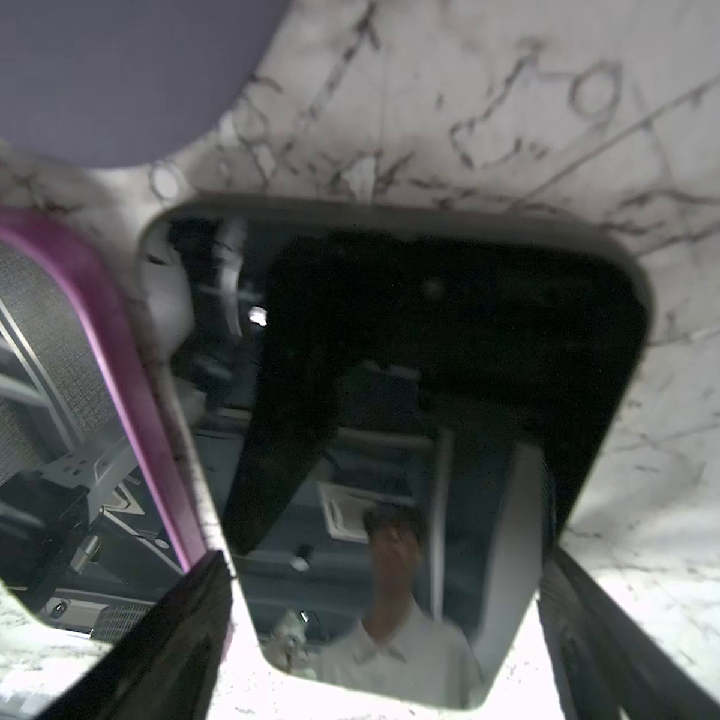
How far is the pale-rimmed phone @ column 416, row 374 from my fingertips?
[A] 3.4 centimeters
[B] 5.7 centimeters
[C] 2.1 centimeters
B
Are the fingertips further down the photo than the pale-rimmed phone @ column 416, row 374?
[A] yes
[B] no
A
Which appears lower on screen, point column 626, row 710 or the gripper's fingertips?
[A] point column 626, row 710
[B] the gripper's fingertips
A
